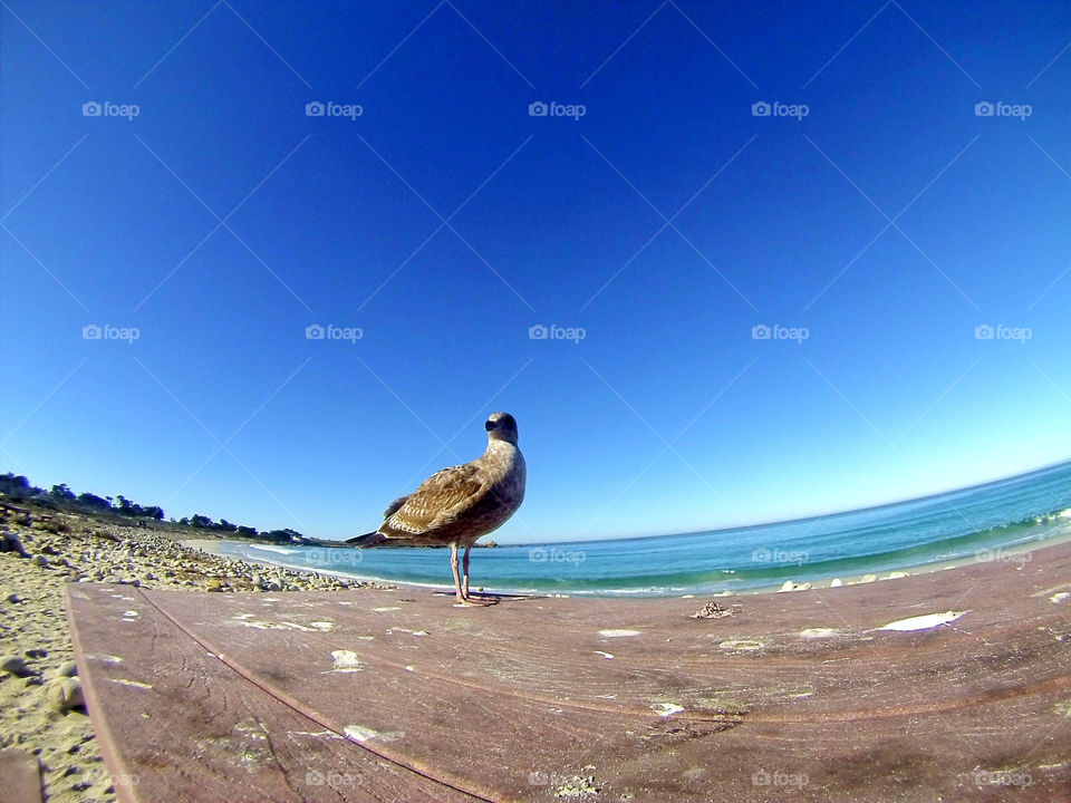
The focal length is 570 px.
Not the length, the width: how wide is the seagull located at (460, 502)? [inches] I'd estimate 6.9 in.
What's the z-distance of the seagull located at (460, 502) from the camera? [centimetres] 122.9 cm, roughly.
